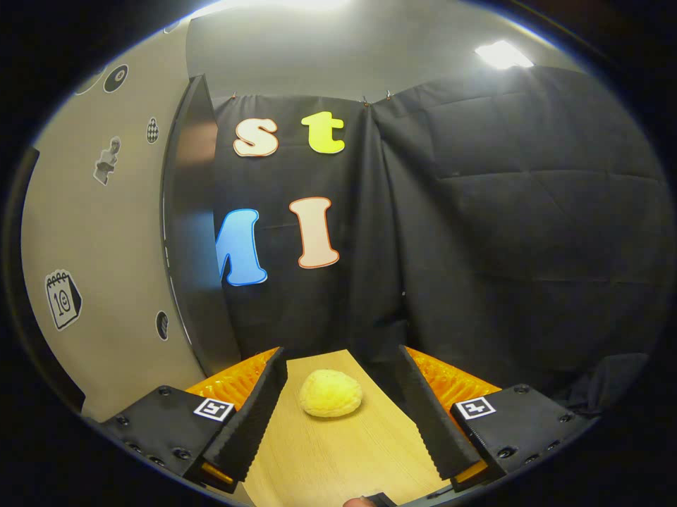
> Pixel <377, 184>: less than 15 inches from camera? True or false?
false
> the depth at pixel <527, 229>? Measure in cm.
I'd say 52.6 centimeters.
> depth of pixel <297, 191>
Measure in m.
Estimated at 0.820 meters.
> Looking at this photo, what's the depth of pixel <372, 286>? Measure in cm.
Pixel <372, 286> sits about 87.4 centimeters away.
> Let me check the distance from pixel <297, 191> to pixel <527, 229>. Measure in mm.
Around 831 millimeters.
